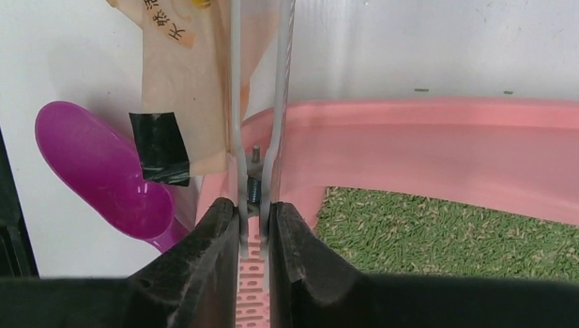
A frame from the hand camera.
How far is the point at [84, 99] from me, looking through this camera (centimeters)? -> 29.7
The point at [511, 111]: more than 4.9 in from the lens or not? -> yes
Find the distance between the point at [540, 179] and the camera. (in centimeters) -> 19.6
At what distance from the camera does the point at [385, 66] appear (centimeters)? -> 29.3
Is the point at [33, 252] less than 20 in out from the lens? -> yes
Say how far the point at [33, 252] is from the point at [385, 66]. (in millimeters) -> 351
